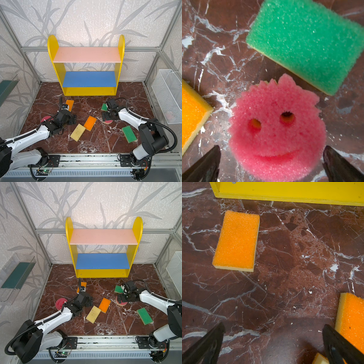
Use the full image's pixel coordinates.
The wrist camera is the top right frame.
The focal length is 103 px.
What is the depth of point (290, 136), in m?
0.101
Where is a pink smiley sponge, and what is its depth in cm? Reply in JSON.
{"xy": [276, 126], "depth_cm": 10.2}
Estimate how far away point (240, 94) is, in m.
0.146
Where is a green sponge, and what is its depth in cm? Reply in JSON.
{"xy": [308, 42], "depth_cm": 10.9}
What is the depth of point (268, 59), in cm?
13.7
